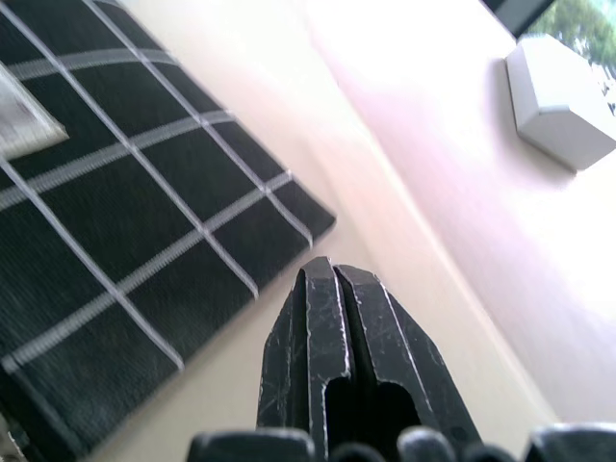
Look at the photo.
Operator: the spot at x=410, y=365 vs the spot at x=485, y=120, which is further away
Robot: the spot at x=485, y=120
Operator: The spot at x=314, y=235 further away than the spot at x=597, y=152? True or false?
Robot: false
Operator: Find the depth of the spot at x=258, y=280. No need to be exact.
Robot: ~6 inches
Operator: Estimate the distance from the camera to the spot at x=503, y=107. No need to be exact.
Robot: ~13 inches
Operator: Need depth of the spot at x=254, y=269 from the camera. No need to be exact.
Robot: ~6 inches
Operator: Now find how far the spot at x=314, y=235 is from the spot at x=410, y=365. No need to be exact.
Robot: ~4 inches
